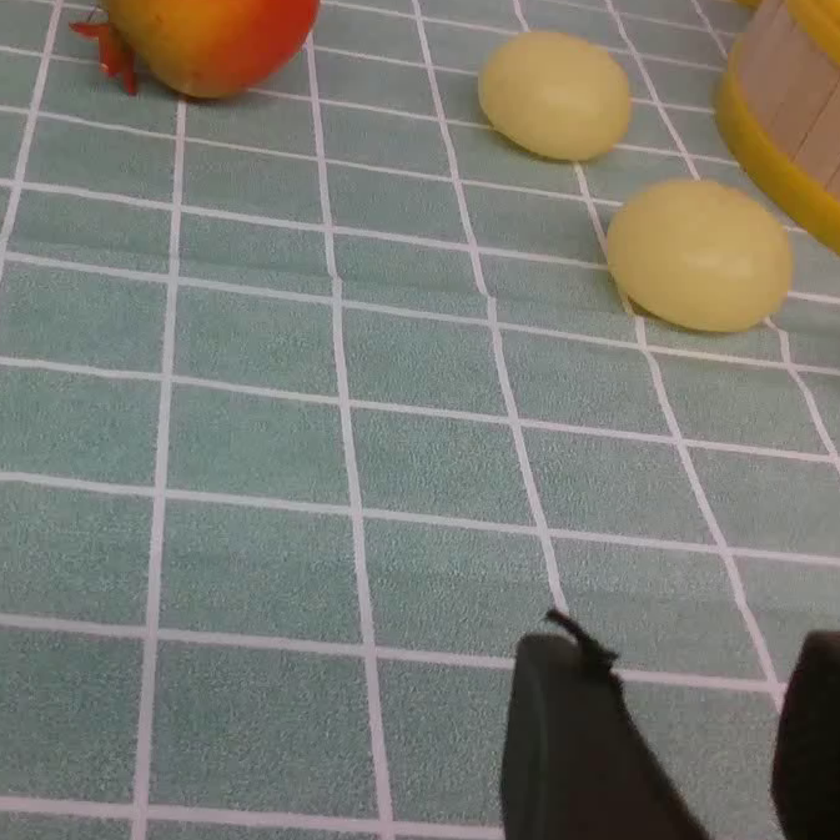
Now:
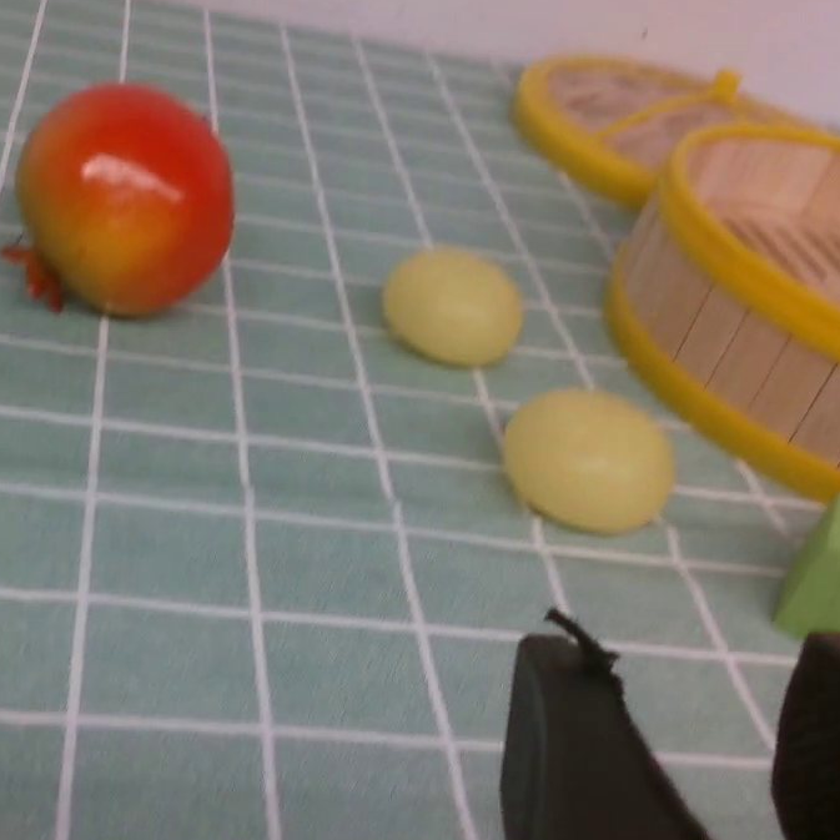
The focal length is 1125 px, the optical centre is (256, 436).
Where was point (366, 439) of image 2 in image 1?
[459, 234]
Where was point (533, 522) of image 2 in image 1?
[636, 322]
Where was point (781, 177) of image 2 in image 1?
out of view
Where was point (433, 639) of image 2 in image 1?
[528, 433]
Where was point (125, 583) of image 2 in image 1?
[209, 366]
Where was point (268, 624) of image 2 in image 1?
[357, 412]
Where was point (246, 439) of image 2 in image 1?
[332, 230]
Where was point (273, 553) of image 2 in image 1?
[361, 344]
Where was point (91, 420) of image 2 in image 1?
[171, 205]
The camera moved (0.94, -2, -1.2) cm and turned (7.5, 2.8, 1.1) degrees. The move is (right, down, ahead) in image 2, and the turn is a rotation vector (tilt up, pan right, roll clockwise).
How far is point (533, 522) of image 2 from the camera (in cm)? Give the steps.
Same point in image 1: (636, 322)
Lens distortion: small
With the camera's turn undone = (636, 322) rotated by (-7.5, -2.8, -1.1) degrees = (573, 464)
Disparity in y = 464 - 522 = -58 px
Pixels from centre = 464 - 436 = 28 px
Depth = (focal length * move down - pixels from centre * move ahead) / disparity = (1125 * (-2) - 28 * (-1.2)) / (-58) = (-2250 - (-33.6)) / (-58) = -2216.4 / (-58) = 38.2 cm
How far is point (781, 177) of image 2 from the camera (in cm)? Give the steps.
Same point in image 1: out of view, so can't triangulate
Estimated depth: about 54.7 cm
